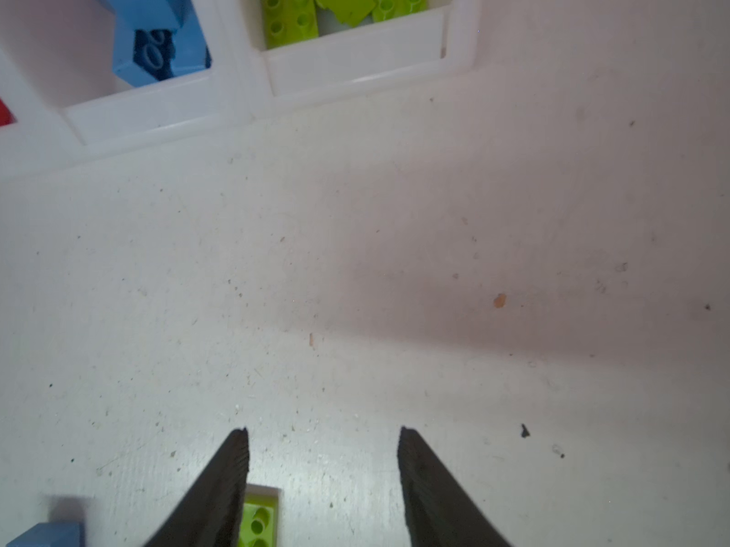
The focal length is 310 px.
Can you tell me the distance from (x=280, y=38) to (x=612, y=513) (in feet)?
0.98

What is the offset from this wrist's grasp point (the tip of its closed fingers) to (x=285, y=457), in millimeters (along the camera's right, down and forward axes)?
(-33, 54, 86)

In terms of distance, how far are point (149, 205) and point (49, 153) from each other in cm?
6.0

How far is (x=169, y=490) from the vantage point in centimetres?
17.8

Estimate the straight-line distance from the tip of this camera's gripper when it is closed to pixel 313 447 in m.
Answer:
0.10

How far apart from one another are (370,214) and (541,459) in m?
0.15

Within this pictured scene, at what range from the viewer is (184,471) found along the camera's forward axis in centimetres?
17.9

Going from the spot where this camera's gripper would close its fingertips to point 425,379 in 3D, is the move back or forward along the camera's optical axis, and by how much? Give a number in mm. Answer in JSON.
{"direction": "forward", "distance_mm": 90}

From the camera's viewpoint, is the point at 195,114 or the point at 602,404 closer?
the point at 195,114

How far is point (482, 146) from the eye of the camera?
194mm

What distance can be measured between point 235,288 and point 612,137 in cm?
23.4

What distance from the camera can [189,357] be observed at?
0.607 feet

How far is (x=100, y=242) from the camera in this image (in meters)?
0.19

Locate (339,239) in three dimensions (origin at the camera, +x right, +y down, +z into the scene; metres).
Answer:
(-0.018, -0.020, 0.190)

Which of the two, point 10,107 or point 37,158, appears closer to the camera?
point 10,107

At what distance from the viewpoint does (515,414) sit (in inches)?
7.13

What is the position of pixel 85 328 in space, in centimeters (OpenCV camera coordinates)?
(-19.5, 3.6, 18.7)

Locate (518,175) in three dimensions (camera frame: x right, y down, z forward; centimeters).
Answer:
(8.6, -5.3, 19.2)

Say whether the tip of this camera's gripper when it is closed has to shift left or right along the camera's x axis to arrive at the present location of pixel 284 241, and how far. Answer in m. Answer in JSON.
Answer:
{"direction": "left", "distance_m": 0.037}

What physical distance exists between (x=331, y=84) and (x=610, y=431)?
0.22m

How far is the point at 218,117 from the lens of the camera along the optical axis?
164 millimetres

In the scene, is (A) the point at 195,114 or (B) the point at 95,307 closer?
(A) the point at 195,114

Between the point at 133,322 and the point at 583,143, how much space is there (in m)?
0.29

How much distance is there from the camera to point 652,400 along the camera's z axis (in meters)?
0.18

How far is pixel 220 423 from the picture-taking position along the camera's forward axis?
0.18 m
